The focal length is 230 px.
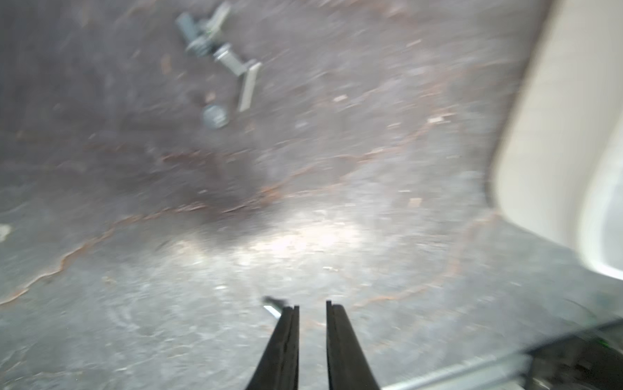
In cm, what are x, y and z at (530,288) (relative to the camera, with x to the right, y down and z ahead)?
(22.3, 8.9, 24.2)

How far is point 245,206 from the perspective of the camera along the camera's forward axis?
13.2 cm

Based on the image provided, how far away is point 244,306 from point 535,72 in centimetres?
25.4

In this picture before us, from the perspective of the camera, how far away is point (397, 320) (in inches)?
7.56

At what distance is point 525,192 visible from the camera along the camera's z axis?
0.537ft

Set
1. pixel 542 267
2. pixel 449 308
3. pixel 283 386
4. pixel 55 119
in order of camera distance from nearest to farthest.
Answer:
pixel 283 386
pixel 55 119
pixel 449 308
pixel 542 267

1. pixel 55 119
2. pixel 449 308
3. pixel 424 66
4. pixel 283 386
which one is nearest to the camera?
pixel 283 386

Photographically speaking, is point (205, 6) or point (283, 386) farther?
point (205, 6)

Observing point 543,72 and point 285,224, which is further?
point 543,72

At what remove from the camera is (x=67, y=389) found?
126 millimetres

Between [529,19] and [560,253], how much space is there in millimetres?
216

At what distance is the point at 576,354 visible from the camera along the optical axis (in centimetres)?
28.9

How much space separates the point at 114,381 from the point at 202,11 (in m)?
0.190

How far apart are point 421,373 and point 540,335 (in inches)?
6.57

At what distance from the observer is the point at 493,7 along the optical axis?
151 millimetres

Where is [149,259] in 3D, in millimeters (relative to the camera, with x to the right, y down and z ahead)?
(-85, 32, 123)

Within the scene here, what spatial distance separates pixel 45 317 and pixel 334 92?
0.600 feet

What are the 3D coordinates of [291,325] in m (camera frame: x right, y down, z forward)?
(-0.007, 0.042, 0.081)

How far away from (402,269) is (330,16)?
0.541 feet

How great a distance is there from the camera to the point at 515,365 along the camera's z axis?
269 millimetres

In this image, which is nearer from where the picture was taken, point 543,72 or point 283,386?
point 283,386

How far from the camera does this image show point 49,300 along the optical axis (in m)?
0.113

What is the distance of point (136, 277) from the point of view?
0.123 metres
